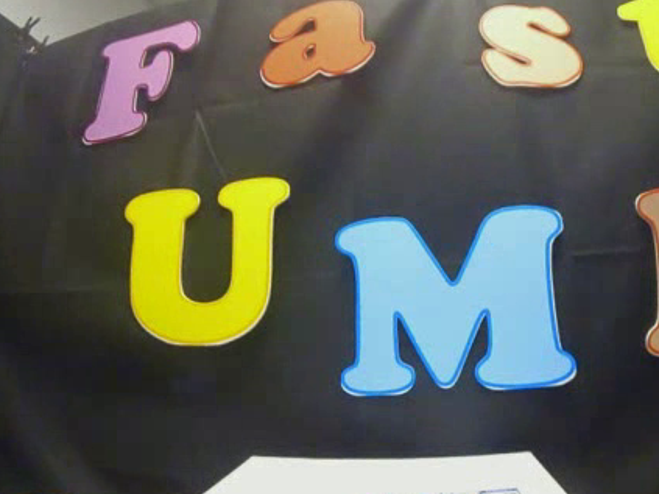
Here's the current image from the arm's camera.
**Question:** Measure how far the spot at (231,309) and the spot at (449,376) are from each other.
[A] 13.8 in
[B] 7.2 in
[C] 3.7 in
**Answer:** A

**Question:** How far does the spot at (438,349) sit from the spot at (262,285)?
[A] 19.8 in
[B] 11.3 in
**Answer:** B

**Question:** What's the camera depth reading for the spot at (262,285)?
[A] 9.1 in
[B] 56.2 in
[C] 30.6 in
[D] 16.7 in
**Answer:** C

**Question:** Find the distance between the spot at (231,309) and the camera.
[A] 30.7 in
[B] 3.5 in
[C] 14.8 in
[D] 7.2 in
**Answer:** A

